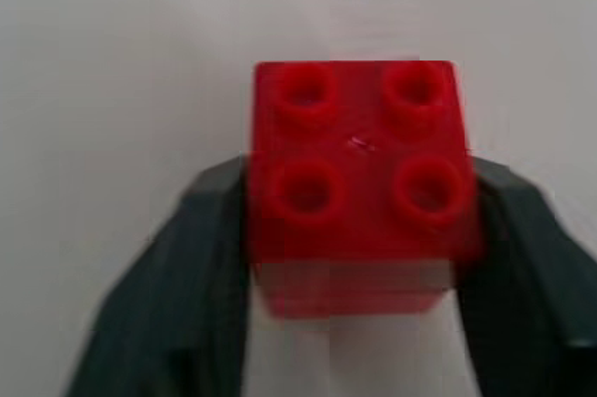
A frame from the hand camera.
The red cube at [358, 186] is approximately 3.1 cm in width.
